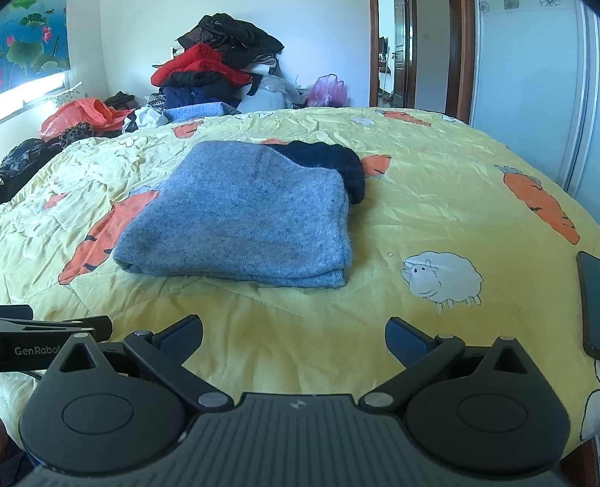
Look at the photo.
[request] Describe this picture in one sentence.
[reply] A black gripper is in front of a bed with a yellow patterned quilt, where a folded blue-grey knitted garment lies, with piles of clothes and bags behind it.
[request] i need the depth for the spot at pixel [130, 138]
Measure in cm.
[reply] The estimated depth of the spot at pixel [130, 138] from the camera is 61.1 cm.
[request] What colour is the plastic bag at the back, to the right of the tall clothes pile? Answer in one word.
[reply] Purple
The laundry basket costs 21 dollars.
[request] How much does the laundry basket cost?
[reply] The laundry basket costs 21 dollars.
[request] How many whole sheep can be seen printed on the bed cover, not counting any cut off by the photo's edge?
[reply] Just one
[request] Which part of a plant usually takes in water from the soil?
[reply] The roots
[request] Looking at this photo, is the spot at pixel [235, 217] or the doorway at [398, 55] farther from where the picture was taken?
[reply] Looking at the spot at pixel [235, 217] and the doorway at [398, 55], the one further back is the doorway at [398, 55].
